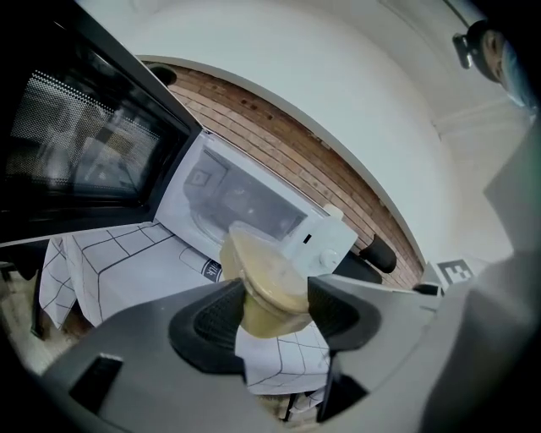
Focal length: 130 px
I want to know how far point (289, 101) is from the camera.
about 51.0 cm

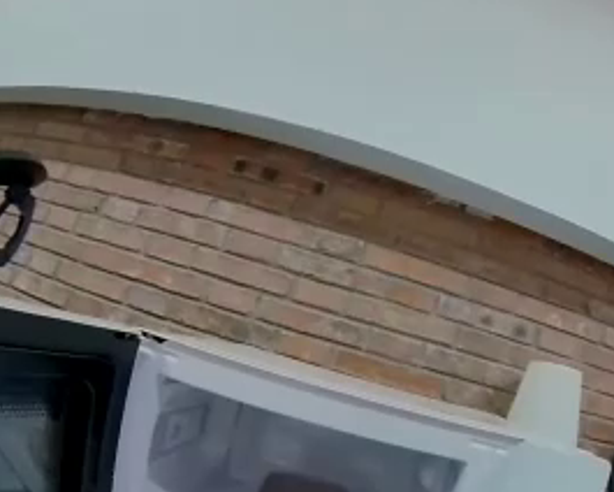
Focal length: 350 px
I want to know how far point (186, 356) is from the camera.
about 29.8 cm

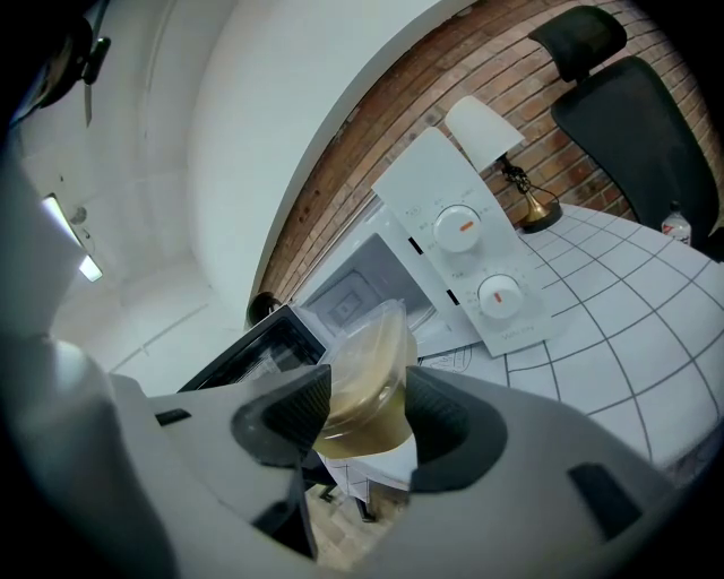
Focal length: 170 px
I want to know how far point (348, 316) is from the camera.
about 51.4 cm

